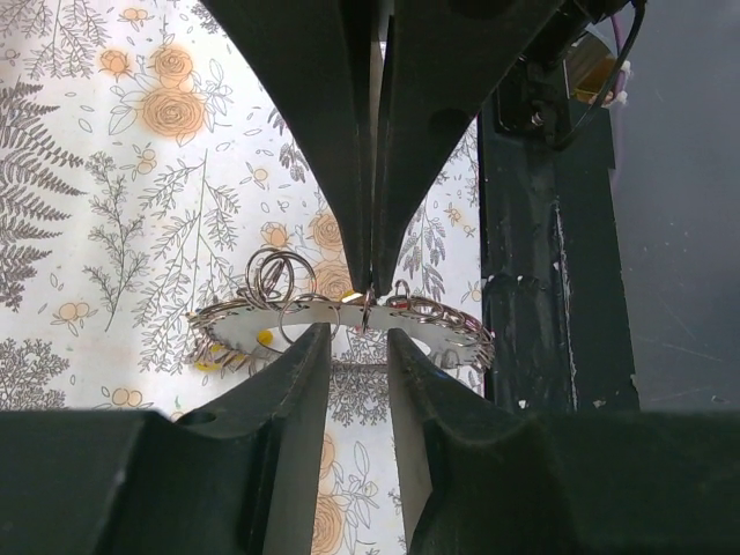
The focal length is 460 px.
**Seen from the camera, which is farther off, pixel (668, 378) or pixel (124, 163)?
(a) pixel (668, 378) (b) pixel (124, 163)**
(a) pixel (668, 378)

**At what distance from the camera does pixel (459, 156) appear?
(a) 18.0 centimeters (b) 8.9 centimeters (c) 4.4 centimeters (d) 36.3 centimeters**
(d) 36.3 centimeters

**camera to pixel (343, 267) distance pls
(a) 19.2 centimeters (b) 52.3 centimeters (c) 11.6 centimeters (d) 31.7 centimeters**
(d) 31.7 centimeters

